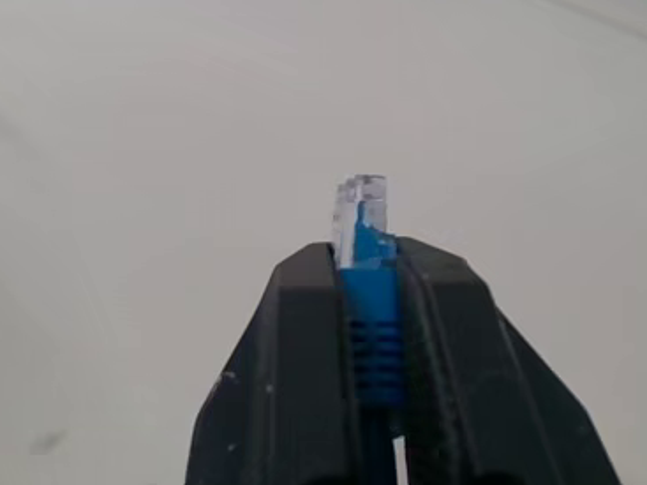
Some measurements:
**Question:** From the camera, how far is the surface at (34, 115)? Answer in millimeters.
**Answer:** about 253 millimeters

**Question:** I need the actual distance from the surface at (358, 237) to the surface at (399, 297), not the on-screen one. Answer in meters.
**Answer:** about 0.012 meters

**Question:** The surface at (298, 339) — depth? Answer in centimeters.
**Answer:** about 7.0 centimeters

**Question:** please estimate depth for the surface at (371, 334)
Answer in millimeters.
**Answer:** about 82 millimeters

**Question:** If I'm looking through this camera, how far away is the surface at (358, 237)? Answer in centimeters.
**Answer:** about 9.4 centimeters

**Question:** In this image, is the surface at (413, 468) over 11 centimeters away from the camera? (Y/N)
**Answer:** N

